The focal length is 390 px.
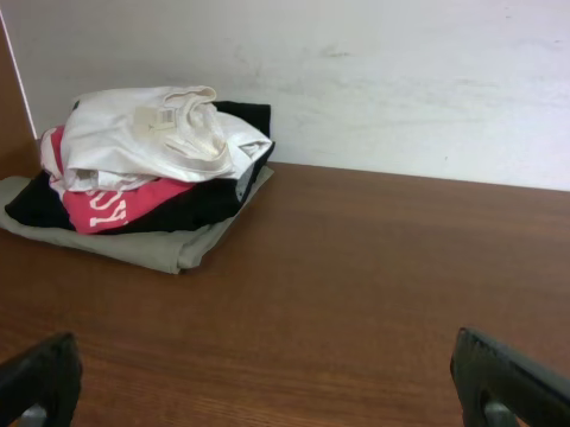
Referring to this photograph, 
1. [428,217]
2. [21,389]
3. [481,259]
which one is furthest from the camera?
[428,217]

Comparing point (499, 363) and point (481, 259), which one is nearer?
point (499, 363)

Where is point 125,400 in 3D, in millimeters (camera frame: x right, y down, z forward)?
(-112, 131, 263)

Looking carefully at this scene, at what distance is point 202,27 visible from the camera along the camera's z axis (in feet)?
1.851

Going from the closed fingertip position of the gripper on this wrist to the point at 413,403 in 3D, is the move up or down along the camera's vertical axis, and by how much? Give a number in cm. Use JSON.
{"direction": "down", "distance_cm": 10.1}

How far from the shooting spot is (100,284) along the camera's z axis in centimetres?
36.4

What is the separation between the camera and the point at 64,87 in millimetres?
642

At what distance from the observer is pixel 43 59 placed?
624 millimetres

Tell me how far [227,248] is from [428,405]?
24.5 centimetres

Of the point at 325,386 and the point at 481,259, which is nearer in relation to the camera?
the point at 325,386

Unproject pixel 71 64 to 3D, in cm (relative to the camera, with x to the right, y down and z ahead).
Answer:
(-35.4, -24.7, 62.1)

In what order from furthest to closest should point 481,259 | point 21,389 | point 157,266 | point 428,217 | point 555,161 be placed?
point 555,161
point 428,217
point 481,259
point 157,266
point 21,389

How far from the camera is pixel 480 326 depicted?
1.128 ft

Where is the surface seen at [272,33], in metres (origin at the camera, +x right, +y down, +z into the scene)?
(-0.018, -0.260, 0.555)

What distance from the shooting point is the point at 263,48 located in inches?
22.27

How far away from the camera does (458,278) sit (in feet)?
1.321

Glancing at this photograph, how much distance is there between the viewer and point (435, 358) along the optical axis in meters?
0.311

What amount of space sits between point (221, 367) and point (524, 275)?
0.325m

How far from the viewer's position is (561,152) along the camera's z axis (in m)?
0.571

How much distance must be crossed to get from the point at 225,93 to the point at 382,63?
0.241 m

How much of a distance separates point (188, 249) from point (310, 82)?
33.6 centimetres

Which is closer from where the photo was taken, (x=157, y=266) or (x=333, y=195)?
(x=157, y=266)

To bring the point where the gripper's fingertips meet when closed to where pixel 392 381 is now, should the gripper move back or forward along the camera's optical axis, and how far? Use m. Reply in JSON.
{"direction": "forward", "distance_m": 0.195}

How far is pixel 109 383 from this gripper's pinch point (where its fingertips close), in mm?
235

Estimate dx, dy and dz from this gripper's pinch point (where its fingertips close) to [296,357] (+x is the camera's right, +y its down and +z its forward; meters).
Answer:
(0.013, 0.080, 0.209)

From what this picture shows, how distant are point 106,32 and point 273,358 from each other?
55.9 centimetres

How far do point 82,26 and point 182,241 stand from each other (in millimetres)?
439
